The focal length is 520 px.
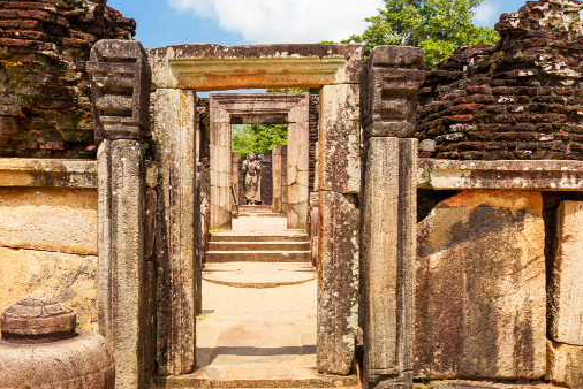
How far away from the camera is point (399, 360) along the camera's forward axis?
3.68 metres

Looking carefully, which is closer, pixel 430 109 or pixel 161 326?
pixel 161 326

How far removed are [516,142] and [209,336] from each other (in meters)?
3.42

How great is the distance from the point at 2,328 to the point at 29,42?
206 centimetres

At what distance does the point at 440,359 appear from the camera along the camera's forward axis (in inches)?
155

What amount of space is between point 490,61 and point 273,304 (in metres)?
4.28

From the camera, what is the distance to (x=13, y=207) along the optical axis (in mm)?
3612

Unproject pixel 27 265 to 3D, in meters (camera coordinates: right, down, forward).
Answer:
(-1.92, 0.52, 3.58)

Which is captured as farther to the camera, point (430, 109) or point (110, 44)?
point (430, 109)

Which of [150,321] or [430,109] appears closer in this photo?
[150,321]

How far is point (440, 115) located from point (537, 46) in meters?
0.90

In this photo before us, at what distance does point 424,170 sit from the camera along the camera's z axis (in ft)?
12.7

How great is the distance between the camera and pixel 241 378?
157 inches

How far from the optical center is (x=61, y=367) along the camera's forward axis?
8.53ft

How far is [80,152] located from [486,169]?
303 cm

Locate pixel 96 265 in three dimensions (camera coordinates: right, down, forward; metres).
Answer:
(-1.42, 0.52, 3.63)

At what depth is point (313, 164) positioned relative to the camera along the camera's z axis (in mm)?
15575

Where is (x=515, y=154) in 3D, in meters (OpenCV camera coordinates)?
(1.80, -0.30, 4.41)

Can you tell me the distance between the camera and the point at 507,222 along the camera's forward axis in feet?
13.2

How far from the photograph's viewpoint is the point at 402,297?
3682mm

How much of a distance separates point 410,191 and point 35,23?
115 inches
